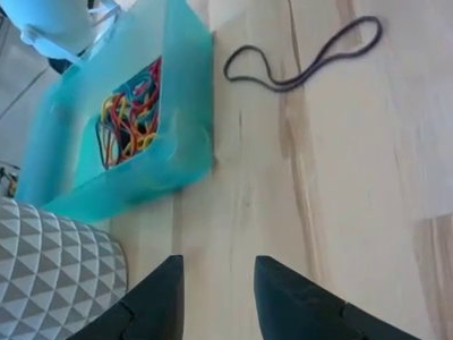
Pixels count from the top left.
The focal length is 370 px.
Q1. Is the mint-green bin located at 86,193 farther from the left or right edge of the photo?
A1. right

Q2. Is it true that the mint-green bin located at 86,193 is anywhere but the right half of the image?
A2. yes

